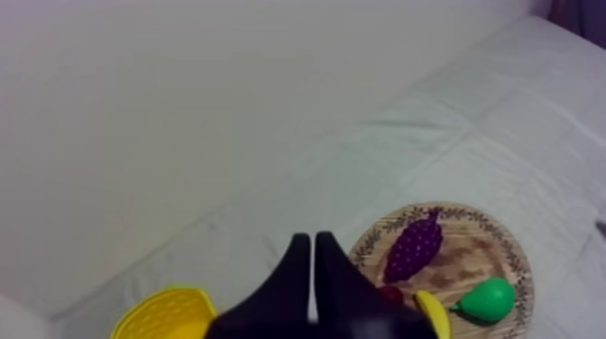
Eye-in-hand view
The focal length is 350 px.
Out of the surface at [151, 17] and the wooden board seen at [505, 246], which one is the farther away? the wooden board seen at [505, 246]
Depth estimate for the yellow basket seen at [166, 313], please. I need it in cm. around 51.8 cm
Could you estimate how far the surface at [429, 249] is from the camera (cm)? around 51.6 cm
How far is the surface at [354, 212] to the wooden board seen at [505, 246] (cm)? around 28.7 cm
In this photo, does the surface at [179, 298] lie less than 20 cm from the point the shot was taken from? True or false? false
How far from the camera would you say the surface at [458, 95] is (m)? around 0.791 m
